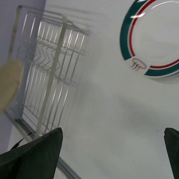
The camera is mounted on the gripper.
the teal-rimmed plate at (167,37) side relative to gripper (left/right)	right
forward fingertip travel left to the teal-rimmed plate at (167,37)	27.0cm
